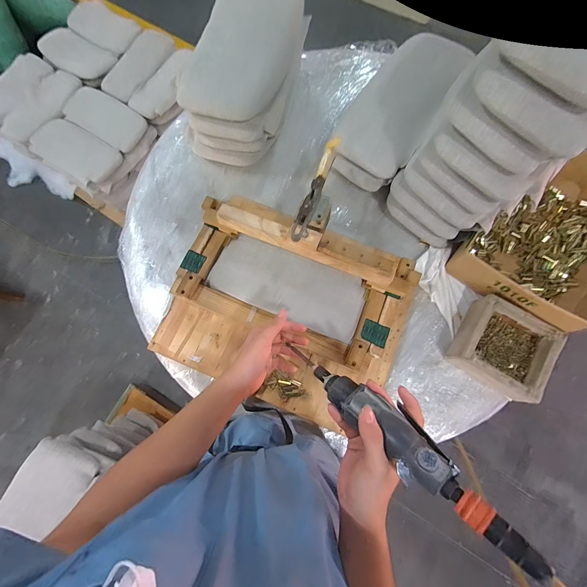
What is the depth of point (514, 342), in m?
0.586
